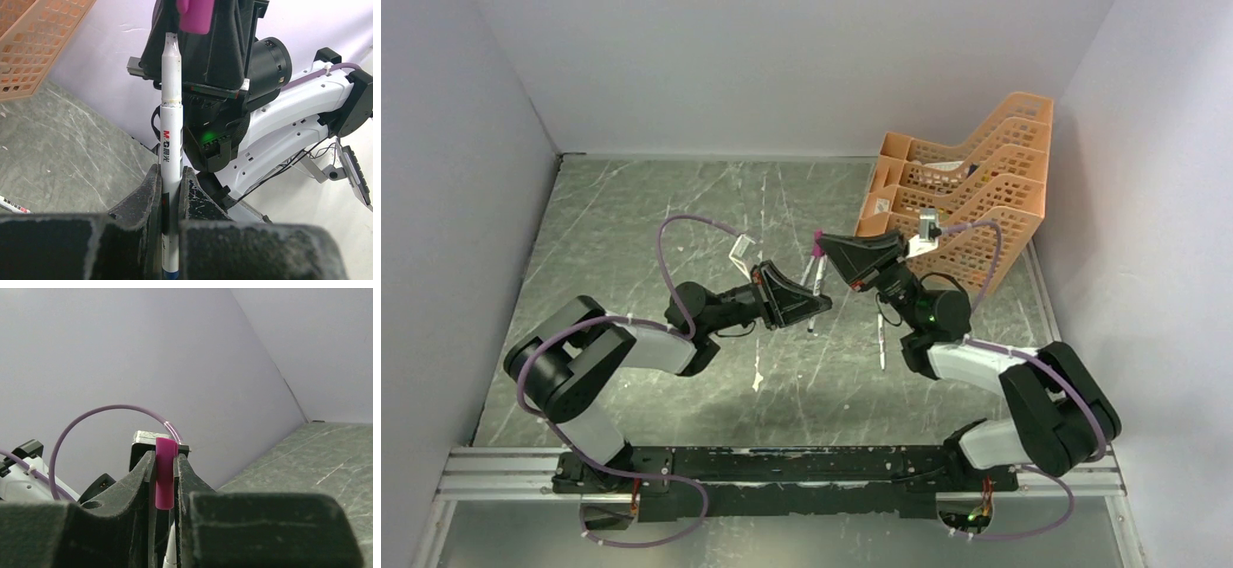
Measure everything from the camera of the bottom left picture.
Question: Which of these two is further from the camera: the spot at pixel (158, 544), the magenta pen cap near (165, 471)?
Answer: the spot at pixel (158, 544)

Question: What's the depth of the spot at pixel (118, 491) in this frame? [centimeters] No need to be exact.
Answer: 9 cm

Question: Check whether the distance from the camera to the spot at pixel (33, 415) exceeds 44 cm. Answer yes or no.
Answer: yes

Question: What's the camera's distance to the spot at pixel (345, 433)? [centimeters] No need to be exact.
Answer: 68 cm

